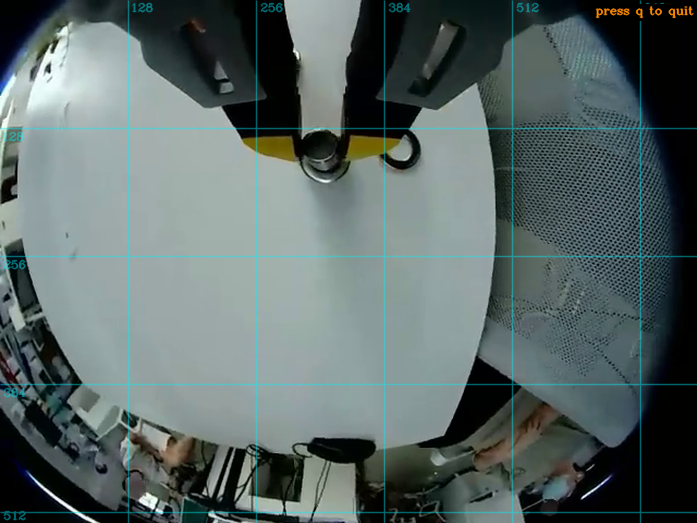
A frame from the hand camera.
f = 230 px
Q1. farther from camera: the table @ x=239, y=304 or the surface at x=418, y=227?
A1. The table @ x=239, y=304.

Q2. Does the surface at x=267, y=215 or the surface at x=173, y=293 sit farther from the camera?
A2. The surface at x=173, y=293.

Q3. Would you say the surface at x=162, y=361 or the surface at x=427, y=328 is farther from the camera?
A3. The surface at x=162, y=361.

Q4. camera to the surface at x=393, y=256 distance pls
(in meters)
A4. Approximately 0.192 meters.

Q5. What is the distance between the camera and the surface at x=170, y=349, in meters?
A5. Approximately 0.241 meters.

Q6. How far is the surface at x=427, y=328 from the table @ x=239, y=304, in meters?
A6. Approximately 0.192 meters.

